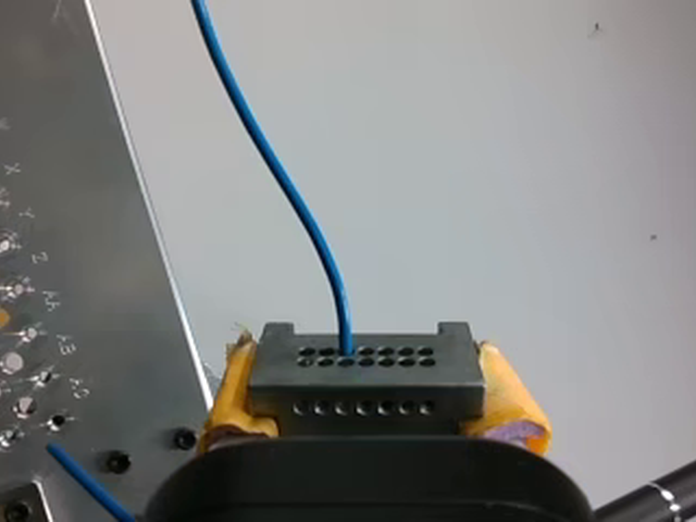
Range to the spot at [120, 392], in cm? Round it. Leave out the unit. 29
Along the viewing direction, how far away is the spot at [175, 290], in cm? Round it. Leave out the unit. 30
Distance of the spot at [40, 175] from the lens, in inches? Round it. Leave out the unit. 11
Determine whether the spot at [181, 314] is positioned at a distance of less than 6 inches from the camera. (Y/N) N
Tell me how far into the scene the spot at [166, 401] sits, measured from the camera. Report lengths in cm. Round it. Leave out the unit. 30
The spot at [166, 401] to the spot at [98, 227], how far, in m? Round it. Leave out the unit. 0.08
